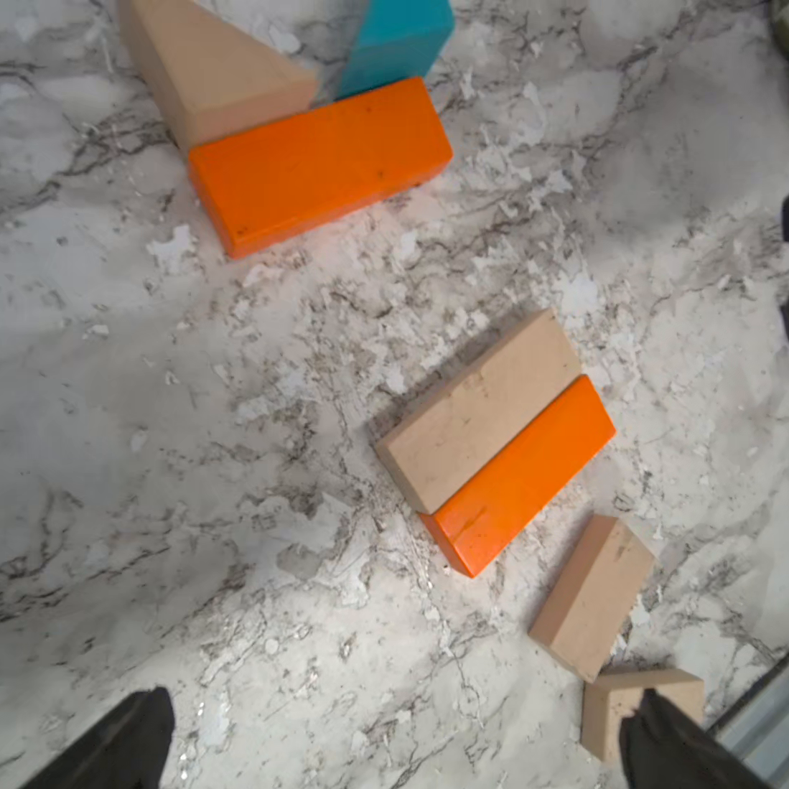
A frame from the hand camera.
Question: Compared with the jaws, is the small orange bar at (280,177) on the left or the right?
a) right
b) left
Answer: b

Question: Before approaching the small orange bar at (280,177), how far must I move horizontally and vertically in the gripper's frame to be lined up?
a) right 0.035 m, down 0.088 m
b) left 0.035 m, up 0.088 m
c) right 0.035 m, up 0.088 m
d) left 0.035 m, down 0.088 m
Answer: b

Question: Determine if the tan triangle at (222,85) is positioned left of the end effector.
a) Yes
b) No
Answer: a

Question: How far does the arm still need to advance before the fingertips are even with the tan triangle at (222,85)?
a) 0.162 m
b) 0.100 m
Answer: b

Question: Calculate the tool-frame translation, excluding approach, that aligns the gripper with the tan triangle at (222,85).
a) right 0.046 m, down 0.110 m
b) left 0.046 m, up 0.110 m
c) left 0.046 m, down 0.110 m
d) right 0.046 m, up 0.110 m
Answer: b

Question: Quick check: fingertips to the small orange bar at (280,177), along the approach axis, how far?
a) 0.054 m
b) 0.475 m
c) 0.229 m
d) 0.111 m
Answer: d

